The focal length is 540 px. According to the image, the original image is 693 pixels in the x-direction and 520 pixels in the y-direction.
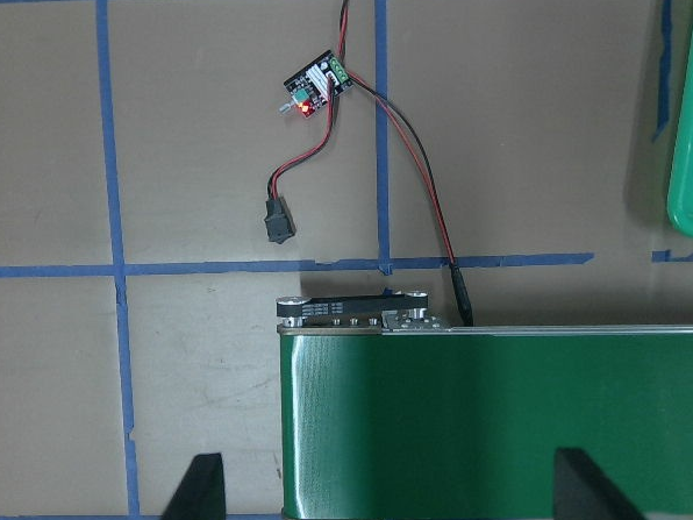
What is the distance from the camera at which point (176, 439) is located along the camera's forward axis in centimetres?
49.6

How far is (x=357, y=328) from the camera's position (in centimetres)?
41.3

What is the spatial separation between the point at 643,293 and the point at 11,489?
0.61 metres

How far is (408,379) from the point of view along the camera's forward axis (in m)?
0.41

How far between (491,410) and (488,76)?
10.94 inches

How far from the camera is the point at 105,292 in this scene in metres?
0.48

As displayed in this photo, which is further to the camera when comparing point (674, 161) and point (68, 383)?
point (68, 383)

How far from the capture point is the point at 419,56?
464 mm

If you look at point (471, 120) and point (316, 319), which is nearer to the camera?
point (316, 319)

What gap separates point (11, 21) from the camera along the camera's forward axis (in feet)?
1.52

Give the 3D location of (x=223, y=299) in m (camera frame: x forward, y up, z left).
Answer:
(0.484, -0.036, 0.110)

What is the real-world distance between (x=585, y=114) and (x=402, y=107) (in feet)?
0.52

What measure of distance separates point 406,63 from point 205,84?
0.17 meters

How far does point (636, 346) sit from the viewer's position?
41.3cm

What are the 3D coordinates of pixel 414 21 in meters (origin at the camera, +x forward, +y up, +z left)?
(0.461, 0.202, -0.058)

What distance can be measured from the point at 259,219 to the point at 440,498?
27.5 cm

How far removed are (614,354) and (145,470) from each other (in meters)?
0.42

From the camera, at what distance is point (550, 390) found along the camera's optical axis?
416mm

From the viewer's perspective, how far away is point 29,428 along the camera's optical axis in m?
0.50

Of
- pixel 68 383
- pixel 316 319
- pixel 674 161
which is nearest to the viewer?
pixel 316 319

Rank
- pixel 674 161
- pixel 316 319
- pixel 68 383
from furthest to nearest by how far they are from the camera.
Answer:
pixel 68 383 → pixel 674 161 → pixel 316 319

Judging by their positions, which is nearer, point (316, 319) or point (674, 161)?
point (316, 319)

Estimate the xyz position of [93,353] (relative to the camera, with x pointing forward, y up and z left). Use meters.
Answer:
(0.489, -0.085, 0.231)
